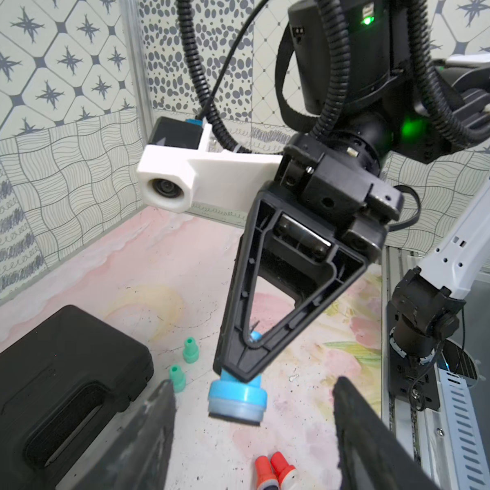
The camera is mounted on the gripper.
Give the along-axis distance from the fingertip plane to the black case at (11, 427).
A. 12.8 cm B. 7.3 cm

A

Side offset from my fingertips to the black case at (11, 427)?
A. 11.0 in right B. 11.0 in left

B

